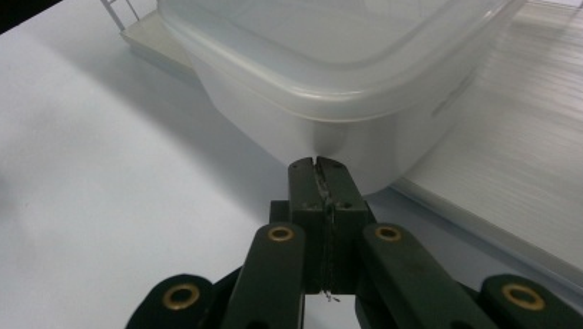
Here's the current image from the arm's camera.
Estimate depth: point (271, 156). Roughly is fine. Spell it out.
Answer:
eighteen centimetres
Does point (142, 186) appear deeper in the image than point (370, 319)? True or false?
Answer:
true
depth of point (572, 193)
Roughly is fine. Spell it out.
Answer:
twelve centimetres
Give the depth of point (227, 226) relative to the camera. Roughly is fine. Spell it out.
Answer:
sixteen centimetres
